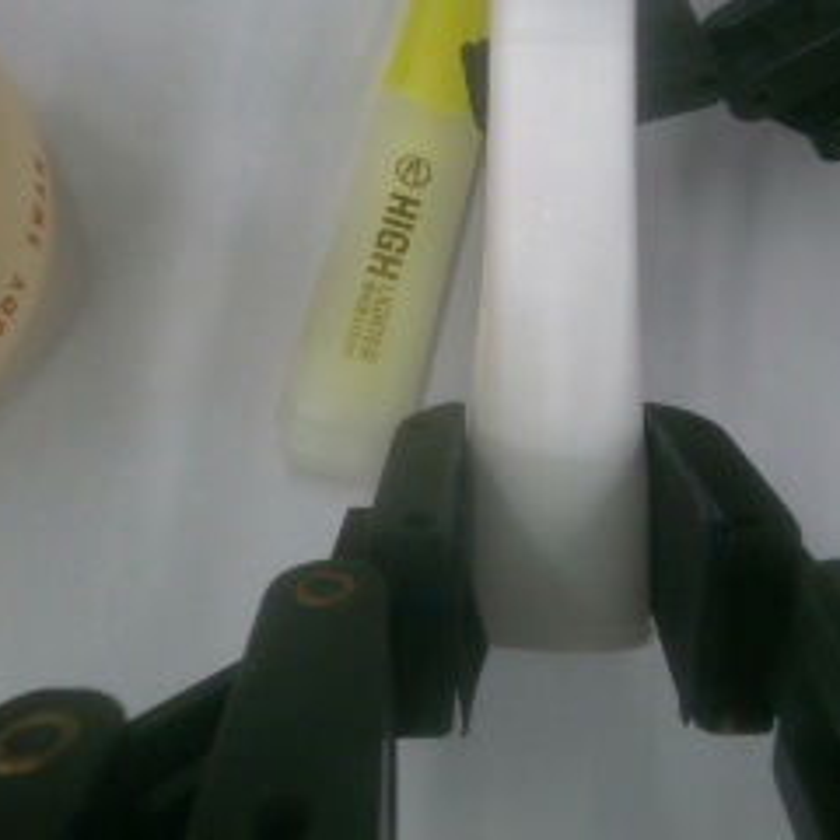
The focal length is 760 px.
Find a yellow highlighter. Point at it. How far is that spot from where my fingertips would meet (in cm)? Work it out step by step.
Where the fingertips would meet: pixel (544, 470), depth: about 11.4 cm
Yellow highlighter: pixel (393, 264), depth: about 15.1 cm
Forward = object depth - fingertip depth = 15.1 - 11.4 = 3.7 cm
Right of the fingertips: about -2.7 cm
Down from the fingertips: about -3.9 cm
Straight-line distance = sqrt(forward^2 + right^2 + down^2) = sqrt(3.7^2 + (-2.7)^2 + (-3.9)^2) = 6.0 cm
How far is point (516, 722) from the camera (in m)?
0.152
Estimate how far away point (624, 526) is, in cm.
8.5
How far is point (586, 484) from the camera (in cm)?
8.3
